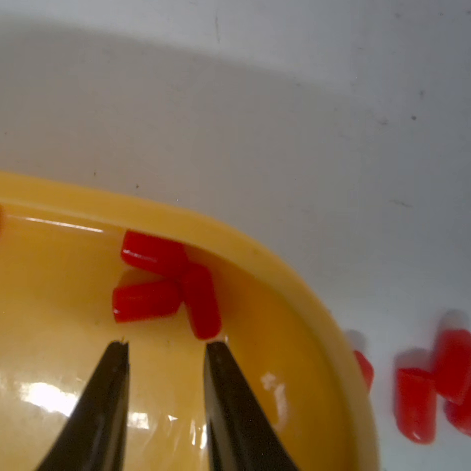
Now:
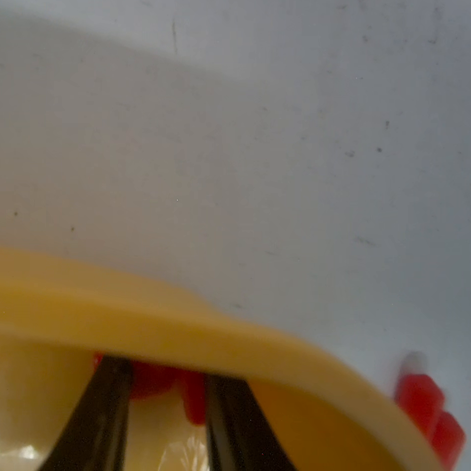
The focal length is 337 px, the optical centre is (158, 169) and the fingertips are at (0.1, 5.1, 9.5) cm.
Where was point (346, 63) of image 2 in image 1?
[378, 40]
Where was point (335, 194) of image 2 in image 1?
[369, 160]
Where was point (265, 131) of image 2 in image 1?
[298, 106]
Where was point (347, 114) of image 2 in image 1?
[379, 86]
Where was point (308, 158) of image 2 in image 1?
[340, 128]
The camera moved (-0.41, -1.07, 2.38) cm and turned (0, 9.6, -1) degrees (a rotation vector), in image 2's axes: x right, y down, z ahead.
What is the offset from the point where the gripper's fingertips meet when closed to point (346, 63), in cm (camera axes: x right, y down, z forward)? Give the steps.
Same point in image 1: (378, 40)
Lens distortion: small
With the camera's turn undone = (378, 40) rotated by (0, -9.6, 1) degrees = (307, 54)
Shift in x = 307 - 346 = -39 px
Pixels from centre = 307 - 158 = 149 px
Depth = (focal length * move right - pixels from centre * move ahead) / shift = (337 * (-0.41) - 149 * 2.38) / (-39) = (-138.17 - 354.62) / (-39) = -492.79 / (-39) = 12.6 cm
Right of the camera ~ 7.0 cm
Down from the camera ~ -3.7 cm
From the fingertips = (right, down, depth) - fingertips = (7.0, -3.7, 12.6) - (0.1, 5.1, 9.5) = (6.9, -8.8, 3.1) cm
If I closed now, would that point be between the fingertips? no
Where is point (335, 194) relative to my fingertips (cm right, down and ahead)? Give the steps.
Same point in image 1: (369, 160)
Lens distortion: small
With the camera's turn undone = (369, 160) rotated by (0, -9.6, 1) degrees = (297, 164)
Shift in x = 297 - 335 = -38 px
Pixels from centre = 297 - 158 = 139 px
Depth = (focal length * move right - pixels from centre * move ahead) / shift = (337 * (-0.41) - 139 * 2.38) / (-38) = (-138.17 - 330.82) / (-38) = -468.99 / (-38) = 12.3 cm
Right of the camera = (x - centre x) * depth / focal length = (335 - 158) * 12.3 / 337 = 6.5 cm
Down from the camera = (y - centre y) * depth / focal length = (194 - 169) * 12.3 / 337 = 0.9 cm
From the fingertips = (right, down, depth) - fingertips = (6.5, 0.9, 12.3) - (0.1, 5.1, 9.5) = (6.4, -4.2, 2.8) cm
If I closed now, would that point be between the fingertips? no
